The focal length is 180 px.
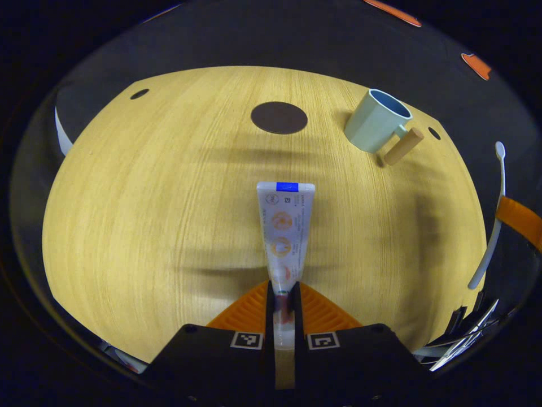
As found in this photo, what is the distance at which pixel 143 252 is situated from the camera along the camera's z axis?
0.19m

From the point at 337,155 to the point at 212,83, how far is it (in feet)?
1.18

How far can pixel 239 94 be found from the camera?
0.32 meters

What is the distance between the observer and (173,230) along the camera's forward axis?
20.9cm

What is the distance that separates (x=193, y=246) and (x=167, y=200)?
8.5 cm

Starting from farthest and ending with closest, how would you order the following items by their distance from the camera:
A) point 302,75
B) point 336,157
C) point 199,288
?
1. point 302,75
2. point 336,157
3. point 199,288

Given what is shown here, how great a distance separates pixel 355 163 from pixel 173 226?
11.63 inches

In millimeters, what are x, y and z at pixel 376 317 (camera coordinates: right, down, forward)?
(149, 188, 178)

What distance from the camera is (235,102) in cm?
31.2

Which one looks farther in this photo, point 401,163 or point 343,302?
point 401,163

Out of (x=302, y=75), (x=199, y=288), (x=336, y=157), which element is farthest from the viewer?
(x=302, y=75)

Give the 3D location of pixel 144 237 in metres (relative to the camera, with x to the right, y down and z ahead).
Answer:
(-0.175, 0.052, 0.200)

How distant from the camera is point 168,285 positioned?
7.07 inches

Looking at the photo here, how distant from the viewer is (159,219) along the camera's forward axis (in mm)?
214

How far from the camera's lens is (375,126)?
0.746ft

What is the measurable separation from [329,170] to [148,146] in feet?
1.04

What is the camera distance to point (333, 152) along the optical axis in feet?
0.89

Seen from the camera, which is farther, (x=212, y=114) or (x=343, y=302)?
(x=212, y=114)

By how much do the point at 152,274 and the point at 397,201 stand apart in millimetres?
390

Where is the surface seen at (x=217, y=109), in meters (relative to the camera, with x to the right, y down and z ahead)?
(-0.108, -0.209, 0.300)

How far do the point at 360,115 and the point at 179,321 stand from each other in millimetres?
431

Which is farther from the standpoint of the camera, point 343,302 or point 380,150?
point 380,150

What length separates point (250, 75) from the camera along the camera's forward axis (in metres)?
0.36
